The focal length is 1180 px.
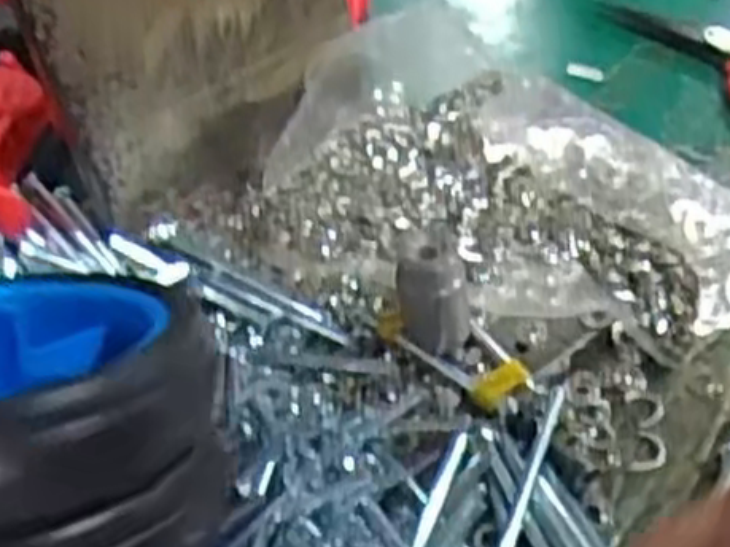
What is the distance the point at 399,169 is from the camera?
54.8 cm

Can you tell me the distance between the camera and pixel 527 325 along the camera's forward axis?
47.7 cm

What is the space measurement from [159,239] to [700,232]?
238 millimetres

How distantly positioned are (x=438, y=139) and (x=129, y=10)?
15.7cm

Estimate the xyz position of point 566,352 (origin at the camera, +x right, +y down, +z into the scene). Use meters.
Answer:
(0.081, 0.032, 0.473)

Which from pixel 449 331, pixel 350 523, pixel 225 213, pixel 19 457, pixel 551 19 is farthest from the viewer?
pixel 551 19

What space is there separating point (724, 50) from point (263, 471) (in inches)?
13.69

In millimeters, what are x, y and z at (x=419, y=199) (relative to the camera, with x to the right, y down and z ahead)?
(24, -33, 532)

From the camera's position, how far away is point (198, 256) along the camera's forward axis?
1.735ft

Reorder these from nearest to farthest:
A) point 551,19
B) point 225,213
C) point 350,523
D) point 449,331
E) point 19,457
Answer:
point 19,457 → point 350,523 → point 449,331 → point 225,213 → point 551,19

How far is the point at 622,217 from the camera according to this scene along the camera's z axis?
505 mm

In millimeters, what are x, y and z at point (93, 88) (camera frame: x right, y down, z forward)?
(-111, -77, 496)

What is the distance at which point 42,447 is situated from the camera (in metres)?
0.307

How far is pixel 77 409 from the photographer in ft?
1.016

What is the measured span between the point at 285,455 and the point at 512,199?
6.89 inches

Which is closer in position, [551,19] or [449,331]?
[449,331]

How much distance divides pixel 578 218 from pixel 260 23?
0.557 feet

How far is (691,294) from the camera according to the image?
47.7 cm

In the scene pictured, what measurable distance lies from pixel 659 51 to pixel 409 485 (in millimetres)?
298

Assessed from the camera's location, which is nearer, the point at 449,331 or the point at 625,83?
the point at 449,331

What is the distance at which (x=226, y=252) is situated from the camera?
0.530 metres

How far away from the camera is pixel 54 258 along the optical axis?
1.786ft

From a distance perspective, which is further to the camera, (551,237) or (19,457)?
(551,237)
